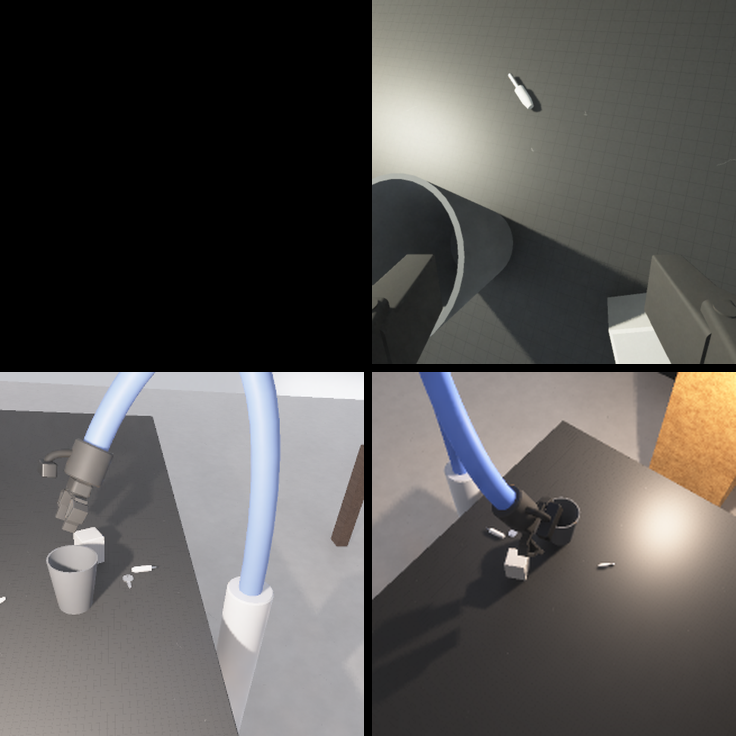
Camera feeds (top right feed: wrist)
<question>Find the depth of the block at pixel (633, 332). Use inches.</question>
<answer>Approx. 5.0in.</answer>
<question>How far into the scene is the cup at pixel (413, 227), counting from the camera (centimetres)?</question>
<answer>Approx. 17.6cm.</answer>
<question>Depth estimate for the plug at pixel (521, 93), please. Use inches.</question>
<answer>Approx. 8.6in.</answer>
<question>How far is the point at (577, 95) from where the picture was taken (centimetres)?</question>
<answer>Approx. 21.8cm.</answer>
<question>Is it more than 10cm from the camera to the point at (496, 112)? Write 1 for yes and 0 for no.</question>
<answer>1</answer>
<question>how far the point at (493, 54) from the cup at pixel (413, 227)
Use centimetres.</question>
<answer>Approx. 17.3cm.</answer>
